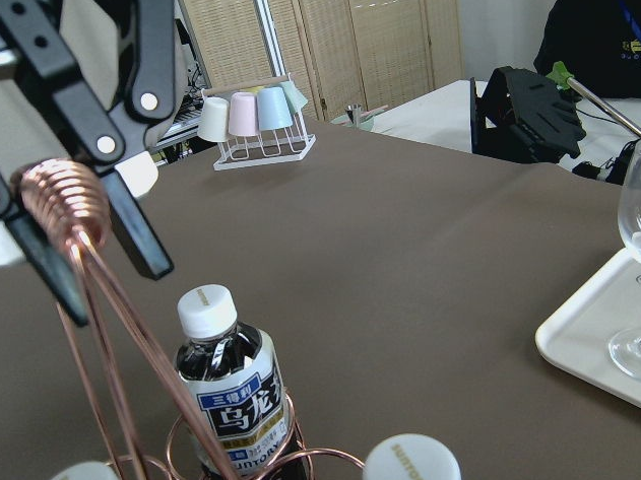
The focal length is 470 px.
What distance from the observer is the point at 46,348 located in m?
0.646

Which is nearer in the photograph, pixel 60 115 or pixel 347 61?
pixel 60 115

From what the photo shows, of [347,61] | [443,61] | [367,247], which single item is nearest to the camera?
[367,247]

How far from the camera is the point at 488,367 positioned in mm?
449

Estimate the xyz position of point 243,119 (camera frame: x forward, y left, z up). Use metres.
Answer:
(1.031, 0.170, 0.266)

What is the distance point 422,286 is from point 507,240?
14.1 centimetres

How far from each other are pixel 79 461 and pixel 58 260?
422 millimetres

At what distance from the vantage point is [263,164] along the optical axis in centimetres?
108.7

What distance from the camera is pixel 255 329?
288 mm

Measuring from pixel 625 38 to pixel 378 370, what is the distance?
1.420 metres

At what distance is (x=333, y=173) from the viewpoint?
0.948 m

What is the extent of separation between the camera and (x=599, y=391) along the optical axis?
15.80 inches

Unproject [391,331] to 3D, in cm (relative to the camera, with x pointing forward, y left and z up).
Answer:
(52.1, -7.9, -10.1)

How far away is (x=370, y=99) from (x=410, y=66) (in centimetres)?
28.6

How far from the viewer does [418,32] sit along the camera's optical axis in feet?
7.448

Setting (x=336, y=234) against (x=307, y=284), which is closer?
(x=307, y=284)

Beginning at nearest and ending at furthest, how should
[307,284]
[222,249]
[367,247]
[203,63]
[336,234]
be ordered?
[307,284] → [367,247] → [336,234] → [222,249] → [203,63]

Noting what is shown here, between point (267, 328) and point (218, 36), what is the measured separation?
1.460 m

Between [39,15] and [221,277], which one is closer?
[39,15]

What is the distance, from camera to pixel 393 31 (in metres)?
2.190

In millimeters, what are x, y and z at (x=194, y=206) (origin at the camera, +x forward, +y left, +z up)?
(969, 260, 69)

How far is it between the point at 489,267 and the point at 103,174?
517 mm

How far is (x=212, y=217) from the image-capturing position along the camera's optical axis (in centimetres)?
89.7
